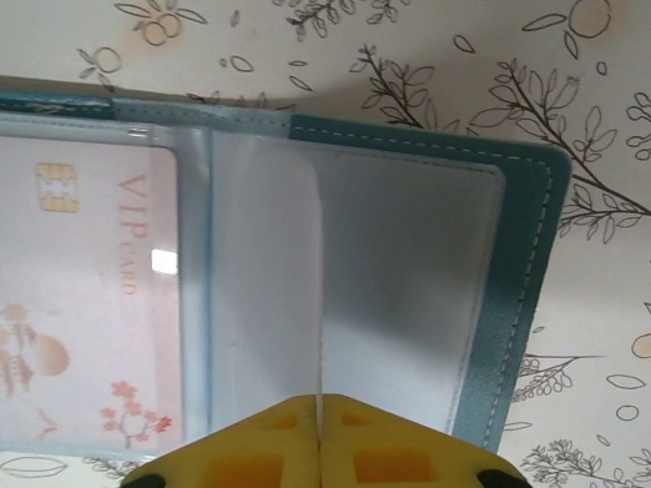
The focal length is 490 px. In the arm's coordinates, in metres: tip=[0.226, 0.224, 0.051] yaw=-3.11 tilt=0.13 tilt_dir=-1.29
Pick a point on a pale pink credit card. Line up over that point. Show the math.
Pale pink credit card: pixel (66, 263)
Where the gripper would land: (321, 330)
Error right in the image ≈ -0.063 m
Error up in the image ≈ 0.018 m
Image right, in the arm's axes = (cos(yaw), sin(yaw)) = (cos(-3.11), sin(-3.11)) = (-1.000, -0.032)
Image up, in the arm's axes = (-sin(yaw), cos(yaw)) = (0.032, -1.000)
Move = error right × image right + error up × image up = -0.063 × (-1.000, -0.032) + 0.018 × (0.032, -1.000) = (0.064, -0.016) m
Target = tip + move = (0.226, 0.224) + (0.064, -0.016) = (0.290, 0.208) m
Distance to move = √(0.064² + (-0.016)²) = 0.066 m
Lined up before the move (within 0.02 m)? 0.066 ≥ 0.02, so no
